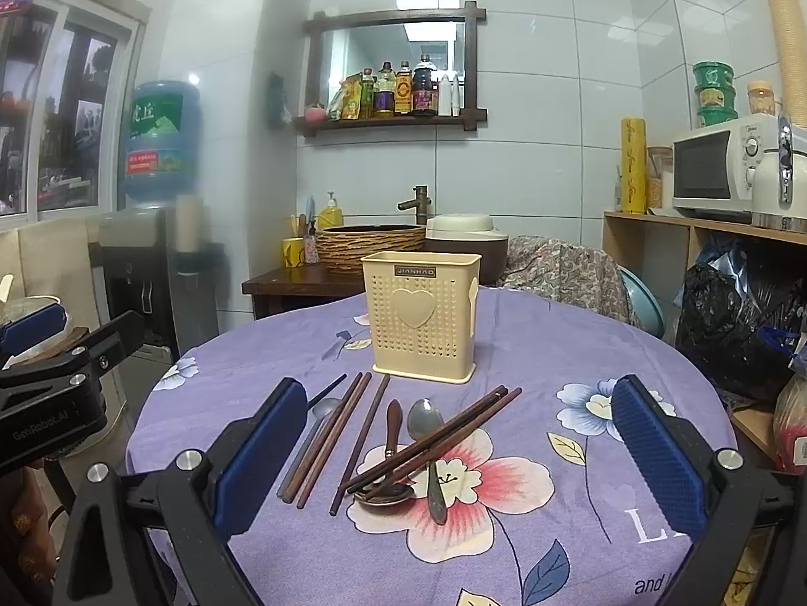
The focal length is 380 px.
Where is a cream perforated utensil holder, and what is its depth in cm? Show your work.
Position in the image: (419, 297)
Opposite edges: (368, 314), (474, 319)
Span in pixels = sqrt((474 - 368)^2 + (319 - 314)^2) = 106 px
Real span: about 13.6 cm
Depth = focal length * real span / span in pixels = 380 * 13.6 / 106 = 48.8 cm
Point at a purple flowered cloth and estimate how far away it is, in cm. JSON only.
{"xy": [556, 550], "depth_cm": 20.1}
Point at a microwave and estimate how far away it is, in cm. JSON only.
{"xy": [717, 160], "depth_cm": 82.6}
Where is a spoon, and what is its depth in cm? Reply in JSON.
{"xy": [426, 419], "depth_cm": 36.2}
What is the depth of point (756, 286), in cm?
63.8
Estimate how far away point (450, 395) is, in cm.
43.1
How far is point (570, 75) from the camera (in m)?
1.390
